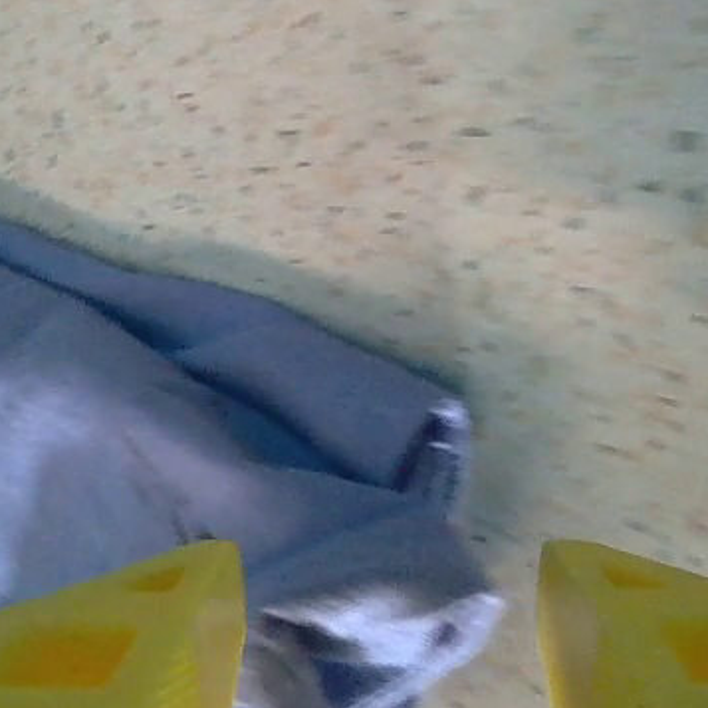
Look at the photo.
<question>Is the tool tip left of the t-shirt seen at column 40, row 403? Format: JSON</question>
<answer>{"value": false}</answer>
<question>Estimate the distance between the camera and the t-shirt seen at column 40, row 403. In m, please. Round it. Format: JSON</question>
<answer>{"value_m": 0.18}</answer>
